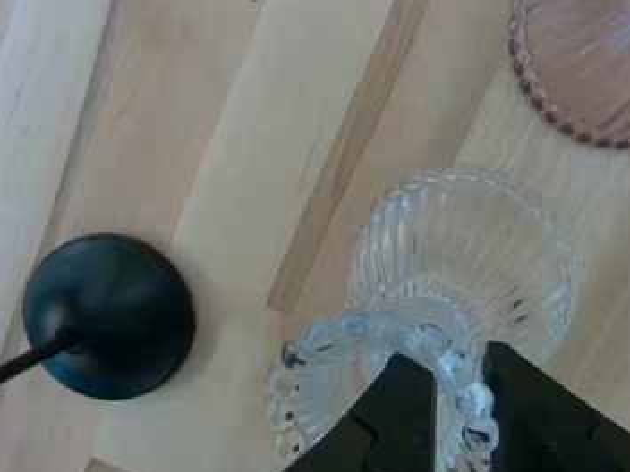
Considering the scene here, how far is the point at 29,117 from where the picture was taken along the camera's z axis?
9.67 inches

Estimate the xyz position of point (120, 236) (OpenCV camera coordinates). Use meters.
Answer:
(-0.075, 0.001, 0.243)

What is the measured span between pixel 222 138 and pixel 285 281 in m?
0.060

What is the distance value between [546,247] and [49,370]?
7.91 inches

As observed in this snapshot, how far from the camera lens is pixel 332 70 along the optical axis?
21.9cm

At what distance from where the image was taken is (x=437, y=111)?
0.213 meters

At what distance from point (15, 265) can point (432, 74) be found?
0.184 metres

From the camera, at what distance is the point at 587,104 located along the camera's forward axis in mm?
157

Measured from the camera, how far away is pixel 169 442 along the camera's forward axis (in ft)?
0.832

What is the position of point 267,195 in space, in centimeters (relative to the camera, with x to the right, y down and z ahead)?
(-1.7, -1.5, 23.1)

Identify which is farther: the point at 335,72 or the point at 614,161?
the point at 335,72

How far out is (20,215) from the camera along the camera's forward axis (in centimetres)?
25.2

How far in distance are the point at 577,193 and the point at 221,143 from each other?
5.24 inches

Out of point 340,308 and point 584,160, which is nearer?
point 584,160

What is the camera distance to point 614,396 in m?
0.171

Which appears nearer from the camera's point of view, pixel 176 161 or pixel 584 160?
pixel 584 160

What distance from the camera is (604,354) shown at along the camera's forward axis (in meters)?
0.171
